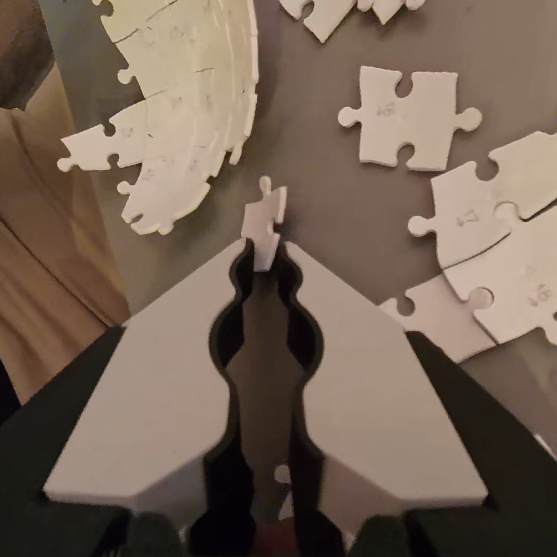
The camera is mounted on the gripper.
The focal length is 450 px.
Estimate the distance between the camera and the spot at pixel (549, 137). I need it in cm.
=> 11.1
Estimate the distance between the camera and the spot at pixel (141, 455). I need it in cm.
=> 6.7
How far away does the spot at pixel (173, 387) sit from the point where this was shot? I need it in cm.
=> 7.9
Please give distance of the spot at pixel (549, 137) from the spot at pixel (151, 55). I need it in cm.
=> 14.4
Would you say the spot at pixel (434, 303) sits under 27 centimeters away from the camera?
=> yes
What's the depth to the spot at pixel (411, 94)? I need it in cm.
=> 13.0
How much distance lies between the spot at pixel (141, 455) and the spot at pixel (411, 94), point to point? I need it in cm.
=> 11.7
State how much farther from the camera the spot at pixel (151, 55) is than the spot at pixel (446, 442). I need it in cm.
=> 10.5
